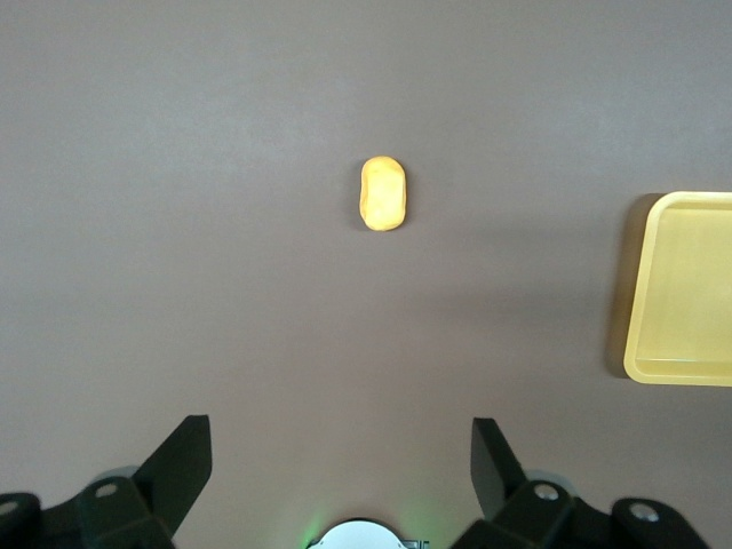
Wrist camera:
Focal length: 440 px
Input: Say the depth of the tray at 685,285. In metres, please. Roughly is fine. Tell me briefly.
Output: In camera coordinates, the tray at 685,285 has a depth of 0.59 metres.
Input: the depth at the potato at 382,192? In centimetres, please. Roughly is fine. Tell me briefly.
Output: The distance from the camera to the potato at 382,192 is 54 centimetres.
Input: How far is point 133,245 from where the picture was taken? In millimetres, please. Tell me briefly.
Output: From where the picture was taken, point 133,245 is about 616 millimetres away.
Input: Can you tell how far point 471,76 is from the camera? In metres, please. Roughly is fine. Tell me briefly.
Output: Point 471,76 has a depth from the camera of 0.55 metres.
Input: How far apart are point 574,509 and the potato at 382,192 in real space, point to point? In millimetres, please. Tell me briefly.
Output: A string stretched from point 574,509 to the potato at 382,192 would measure 465 millimetres.
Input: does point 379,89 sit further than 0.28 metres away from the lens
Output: Yep
